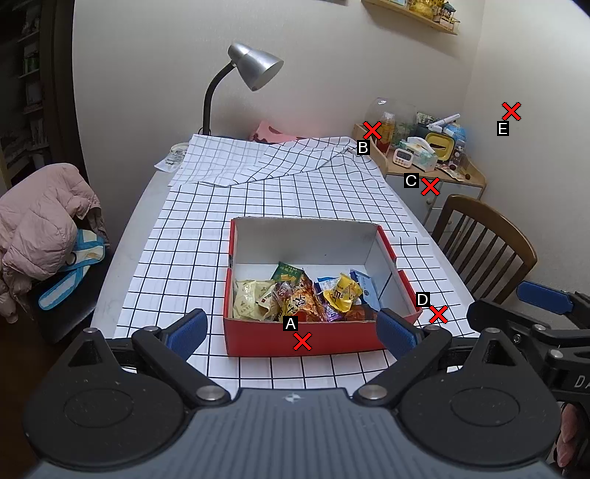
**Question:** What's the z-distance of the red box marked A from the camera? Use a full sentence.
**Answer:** The z-distance from the camera to the red box marked A is 14.4 in.

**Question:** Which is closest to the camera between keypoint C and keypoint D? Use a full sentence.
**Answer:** Comparing how far keypoint C and keypoint D are from the camera, the nearer is keypoint D.

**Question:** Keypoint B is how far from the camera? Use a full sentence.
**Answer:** Seen from the camera, keypoint B lies at a depth of 41.9 in.

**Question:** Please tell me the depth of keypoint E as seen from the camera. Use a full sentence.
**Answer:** The distance between the lens and keypoint E is 32.4 in.

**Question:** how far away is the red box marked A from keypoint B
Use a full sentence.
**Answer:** The real-world distance between keypoint B and the red box marked A is approximately 39.0 in.

